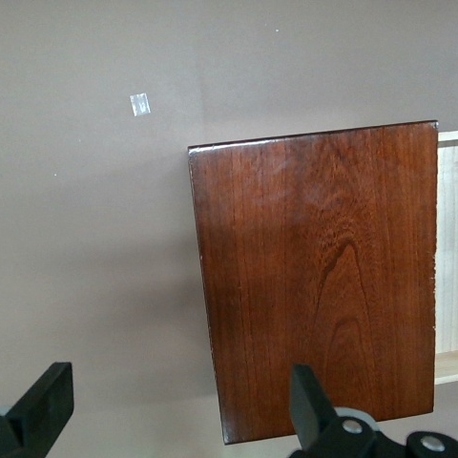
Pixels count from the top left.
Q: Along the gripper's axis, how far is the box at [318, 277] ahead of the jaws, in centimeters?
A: roughly 23.1 centimeters
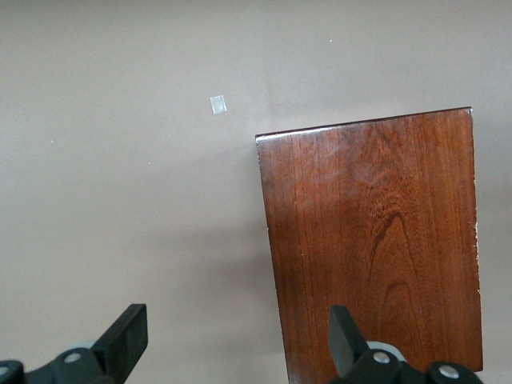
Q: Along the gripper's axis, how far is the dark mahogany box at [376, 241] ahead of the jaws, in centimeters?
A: roughly 21.4 centimeters
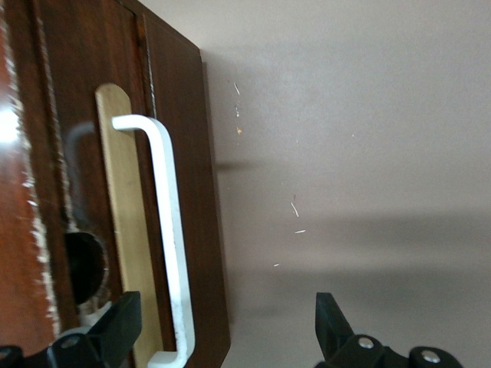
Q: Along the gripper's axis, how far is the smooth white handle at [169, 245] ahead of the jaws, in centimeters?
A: roughly 1.6 centimeters
